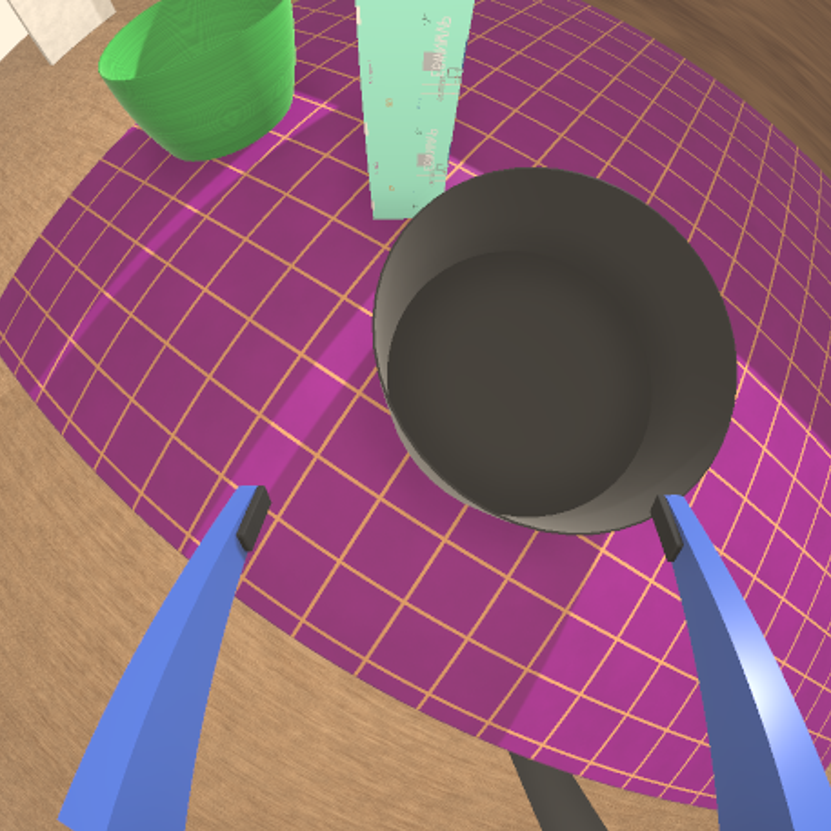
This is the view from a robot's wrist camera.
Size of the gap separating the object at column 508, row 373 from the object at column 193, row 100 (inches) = 7.9
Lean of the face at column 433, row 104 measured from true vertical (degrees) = 0
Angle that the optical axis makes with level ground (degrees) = 81
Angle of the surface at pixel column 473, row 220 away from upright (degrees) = 1
